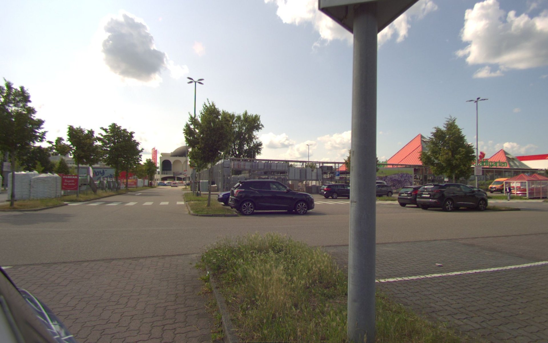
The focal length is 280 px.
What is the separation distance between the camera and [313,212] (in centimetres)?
1512

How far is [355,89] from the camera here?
246cm

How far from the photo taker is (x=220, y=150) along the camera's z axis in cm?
1509

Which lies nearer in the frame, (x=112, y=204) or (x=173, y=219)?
(x=173, y=219)

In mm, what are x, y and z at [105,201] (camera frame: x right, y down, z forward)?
(-12201, 2236, 21129)

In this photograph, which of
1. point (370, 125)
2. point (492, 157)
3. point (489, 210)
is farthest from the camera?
point (492, 157)

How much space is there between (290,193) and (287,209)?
2.42 ft

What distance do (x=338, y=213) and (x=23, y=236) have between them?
12674 millimetres

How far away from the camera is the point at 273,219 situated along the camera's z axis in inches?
461

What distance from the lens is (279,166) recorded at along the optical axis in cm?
4111

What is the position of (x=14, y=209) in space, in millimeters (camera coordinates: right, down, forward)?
(-11360, 1701, 12648)

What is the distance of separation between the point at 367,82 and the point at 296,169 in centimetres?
3965

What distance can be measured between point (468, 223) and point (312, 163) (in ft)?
105

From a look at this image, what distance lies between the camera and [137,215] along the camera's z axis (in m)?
12.3

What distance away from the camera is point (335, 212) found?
51.3 ft

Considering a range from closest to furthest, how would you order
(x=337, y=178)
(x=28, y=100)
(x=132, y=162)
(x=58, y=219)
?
1. (x=58, y=219)
2. (x=28, y=100)
3. (x=337, y=178)
4. (x=132, y=162)

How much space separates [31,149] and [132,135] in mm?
21462

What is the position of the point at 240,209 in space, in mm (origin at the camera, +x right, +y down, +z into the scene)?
(-1309, 1723, 12853)

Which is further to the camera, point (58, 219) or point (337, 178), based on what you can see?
point (337, 178)

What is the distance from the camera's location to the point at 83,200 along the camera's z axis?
64.3 ft

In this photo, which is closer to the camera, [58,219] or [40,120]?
[58,219]

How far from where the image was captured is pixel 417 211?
17.2 meters

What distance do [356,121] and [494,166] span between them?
82.4 m
